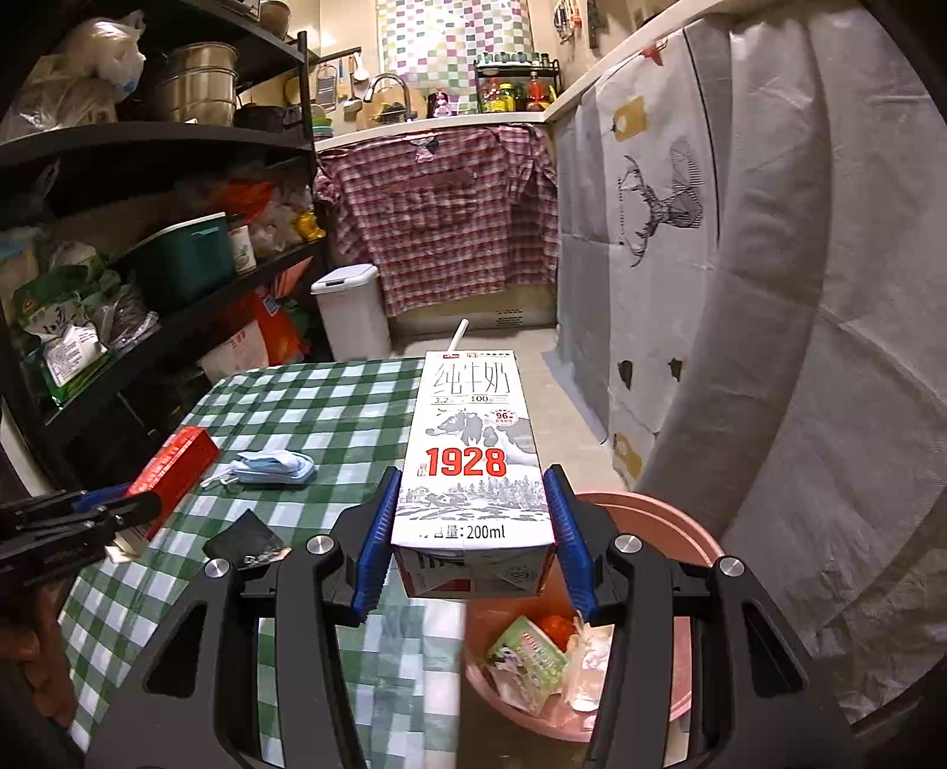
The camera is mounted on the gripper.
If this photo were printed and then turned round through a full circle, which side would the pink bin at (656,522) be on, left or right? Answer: right
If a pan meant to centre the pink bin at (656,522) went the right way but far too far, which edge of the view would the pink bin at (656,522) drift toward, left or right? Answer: left
